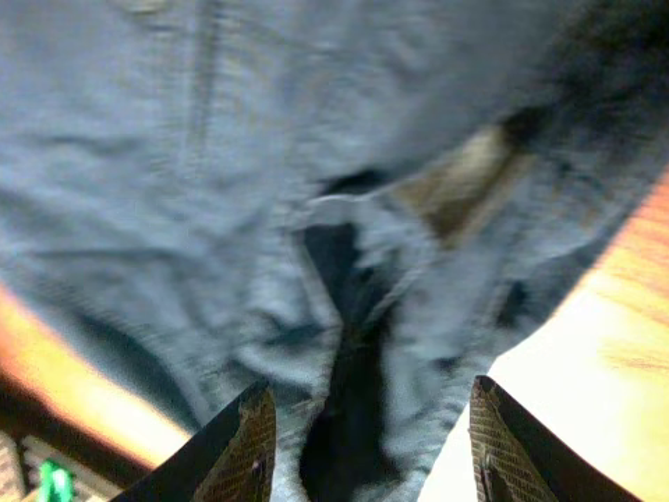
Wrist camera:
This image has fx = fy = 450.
1. In this picture, how far from the camera is the spot at <399, 424>?
A) 19.8 cm
B) 28.0 cm
A
2. Which of the spot at <513, 197> and the spot at <81, 225> is at the front, depth-wise?
A) the spot at <81, 225>
B) the spot at <513, 197>
B
3. how far past the spot at <646, 78> is the spot at <13, 246>, depth-wise
A) 32.5 cm
B) 16.8 cm
B
4. Checking: how far is the spot at <513, 197> from the spot at <591, 240>?
A) 4.4 cm
B) 3.0 cm
B
5. closer one? the spot at <591, 240> / the spot at <22, 282>
A) the spot at <591, 240>
B) the spot at <22, 282>
A
6. Q: distance between the spot at <399, 424> and the spot at <13, 246>?
A) 12.0 cm
B) 25.6 cm
B
